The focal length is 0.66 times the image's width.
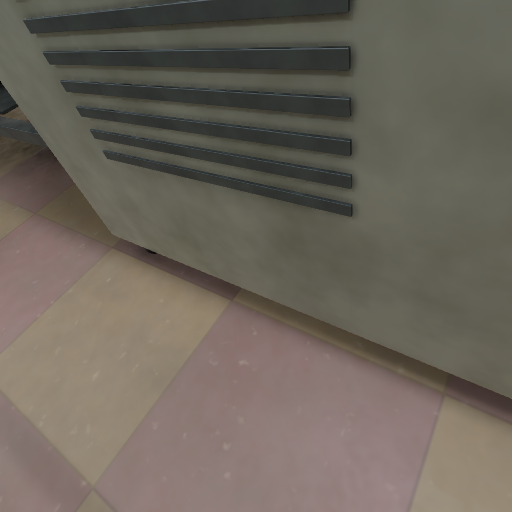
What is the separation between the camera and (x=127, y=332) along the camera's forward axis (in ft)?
2.26

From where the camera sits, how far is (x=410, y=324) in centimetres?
42.8

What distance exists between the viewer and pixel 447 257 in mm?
321

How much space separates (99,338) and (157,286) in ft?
0.50

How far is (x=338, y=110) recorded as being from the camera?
27.0 centimetres

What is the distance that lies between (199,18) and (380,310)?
1.207 feet

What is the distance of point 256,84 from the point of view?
299 mm

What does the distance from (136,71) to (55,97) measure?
212mm

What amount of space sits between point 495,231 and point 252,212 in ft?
0.84

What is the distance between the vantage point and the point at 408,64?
0.22 m

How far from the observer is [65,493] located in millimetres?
516

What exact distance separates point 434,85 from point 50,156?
1.44m

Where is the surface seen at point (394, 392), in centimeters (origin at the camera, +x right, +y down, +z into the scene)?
(20.4, 20.1, 51.1)

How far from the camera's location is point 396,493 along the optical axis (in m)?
0.43

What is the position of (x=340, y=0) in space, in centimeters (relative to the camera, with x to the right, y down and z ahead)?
(5.3, -15.9, 21.6)

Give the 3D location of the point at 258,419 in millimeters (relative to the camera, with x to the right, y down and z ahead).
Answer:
(4, 248, 527)

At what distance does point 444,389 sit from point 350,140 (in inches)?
16.04

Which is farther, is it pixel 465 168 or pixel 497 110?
pixel 465 168

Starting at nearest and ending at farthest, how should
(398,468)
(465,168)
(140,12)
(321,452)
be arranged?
1. (465,168)
2. (140,12)
3. (398,468)
4. (321,452)

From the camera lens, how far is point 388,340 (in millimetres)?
483

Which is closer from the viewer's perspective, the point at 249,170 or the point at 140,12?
the point at 140,12

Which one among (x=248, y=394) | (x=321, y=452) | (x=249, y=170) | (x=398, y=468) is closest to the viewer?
(x=249, y=170)

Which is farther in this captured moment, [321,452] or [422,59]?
[321,452]
